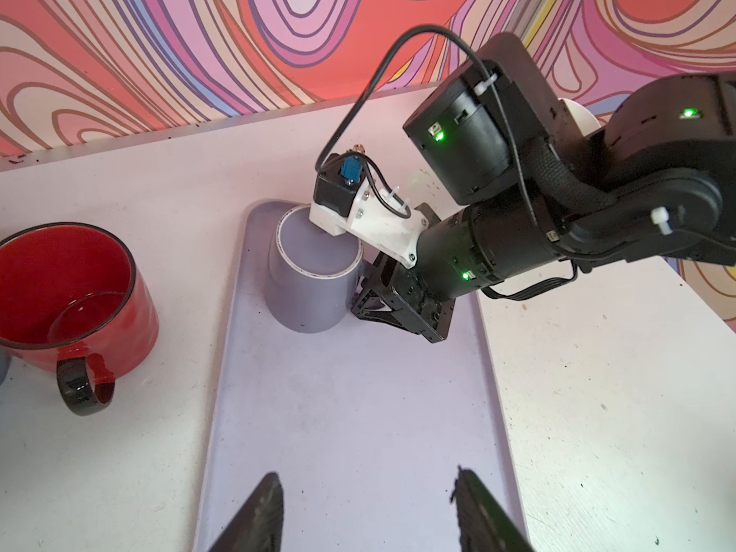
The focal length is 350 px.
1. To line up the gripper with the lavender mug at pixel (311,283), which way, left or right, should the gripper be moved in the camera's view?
Left
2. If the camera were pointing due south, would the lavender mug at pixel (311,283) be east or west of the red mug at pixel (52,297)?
West
